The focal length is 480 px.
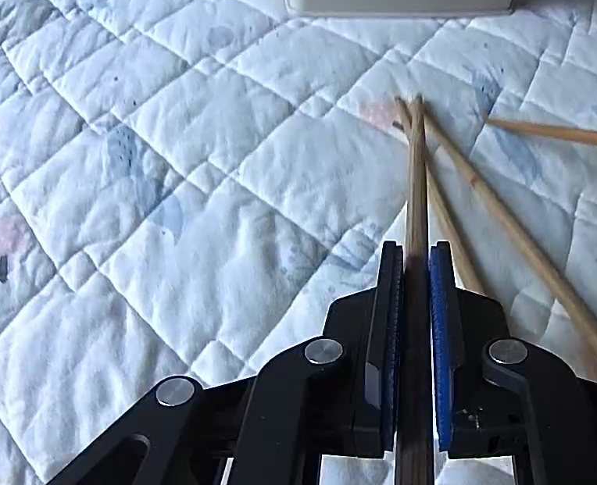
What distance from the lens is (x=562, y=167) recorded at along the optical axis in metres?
0.235

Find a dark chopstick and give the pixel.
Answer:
[416, 176]

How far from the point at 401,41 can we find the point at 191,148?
0.552 ft

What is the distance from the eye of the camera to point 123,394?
16.8 centimetres

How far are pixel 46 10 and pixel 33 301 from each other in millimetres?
277

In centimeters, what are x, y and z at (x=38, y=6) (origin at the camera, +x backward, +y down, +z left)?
(-33.7, -17.9, 23.8)

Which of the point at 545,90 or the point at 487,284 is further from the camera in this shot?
the point at 545,90

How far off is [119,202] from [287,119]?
3.97 inches

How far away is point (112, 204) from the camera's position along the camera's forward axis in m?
0.222

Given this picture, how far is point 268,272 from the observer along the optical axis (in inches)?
7.87

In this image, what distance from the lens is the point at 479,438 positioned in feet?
0.235

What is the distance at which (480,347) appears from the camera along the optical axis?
0.279 ft

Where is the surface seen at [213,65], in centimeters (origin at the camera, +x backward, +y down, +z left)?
(-28.8, -10.8, 5.7)

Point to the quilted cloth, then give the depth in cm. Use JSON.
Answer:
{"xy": [141, 114], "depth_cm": 25.9}

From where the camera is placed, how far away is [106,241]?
0.686 feet

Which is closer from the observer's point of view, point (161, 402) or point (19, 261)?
point (161, 402)

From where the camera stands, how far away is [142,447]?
7.1 cm

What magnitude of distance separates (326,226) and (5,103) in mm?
230

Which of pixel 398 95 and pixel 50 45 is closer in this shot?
pixel 398 95
